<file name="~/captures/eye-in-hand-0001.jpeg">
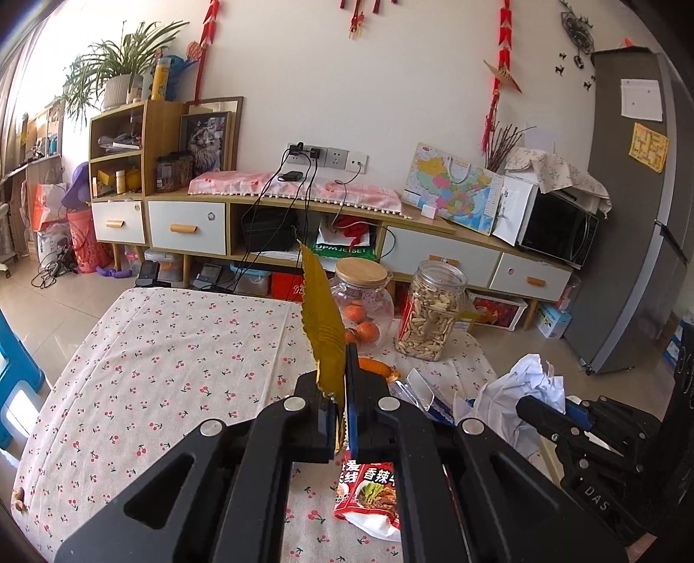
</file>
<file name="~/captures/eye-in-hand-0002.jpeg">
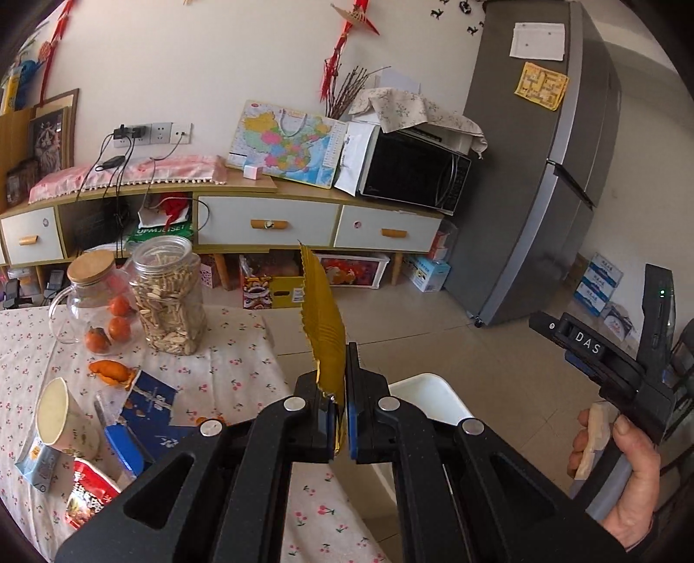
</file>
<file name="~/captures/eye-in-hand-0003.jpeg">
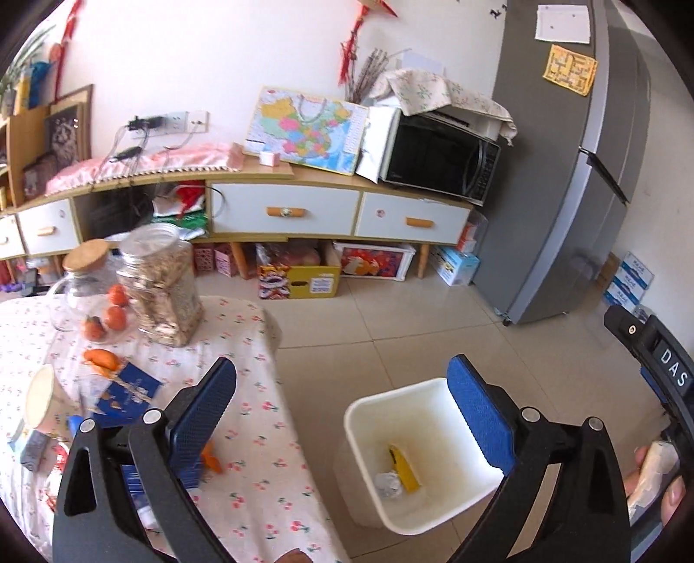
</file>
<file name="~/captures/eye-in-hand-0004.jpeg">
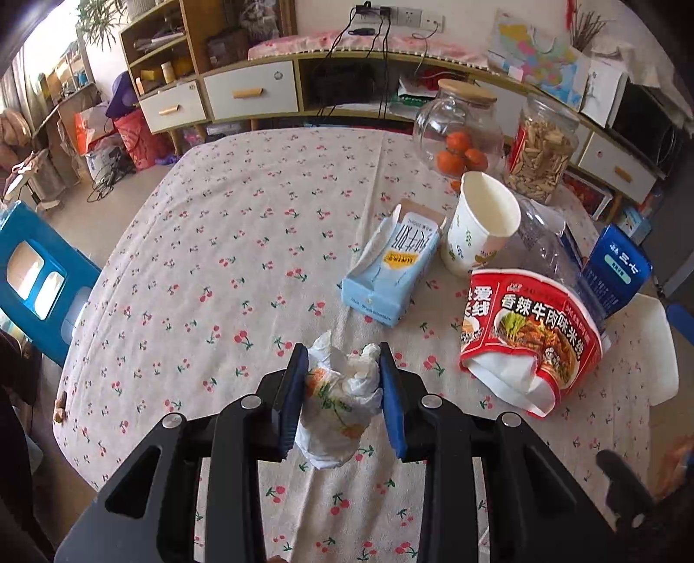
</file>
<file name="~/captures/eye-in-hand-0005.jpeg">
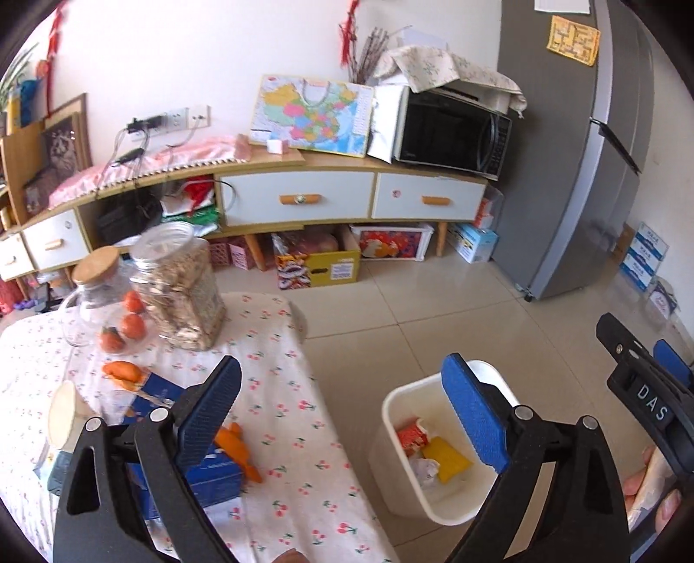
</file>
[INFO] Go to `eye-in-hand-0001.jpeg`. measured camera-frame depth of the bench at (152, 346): 13.6 inches
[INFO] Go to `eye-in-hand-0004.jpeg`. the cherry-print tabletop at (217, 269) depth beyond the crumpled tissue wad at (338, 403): 6.3 inches
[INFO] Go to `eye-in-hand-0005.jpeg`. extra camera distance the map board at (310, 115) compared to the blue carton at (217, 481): 24.9 inches
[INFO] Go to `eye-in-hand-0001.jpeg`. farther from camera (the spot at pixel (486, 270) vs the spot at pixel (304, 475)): the spot at pixel (486, 270)
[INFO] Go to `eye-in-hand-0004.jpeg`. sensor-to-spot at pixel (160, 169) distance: 41.0 inches
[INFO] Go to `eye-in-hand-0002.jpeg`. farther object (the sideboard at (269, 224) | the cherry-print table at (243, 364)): the sideboard
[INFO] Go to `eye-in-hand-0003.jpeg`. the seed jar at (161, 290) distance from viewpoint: 10.5 inches
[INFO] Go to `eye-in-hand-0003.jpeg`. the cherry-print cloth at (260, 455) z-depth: 9.4 inches
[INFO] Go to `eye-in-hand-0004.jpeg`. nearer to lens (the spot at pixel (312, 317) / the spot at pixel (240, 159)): the spot at pixel (312, 317)
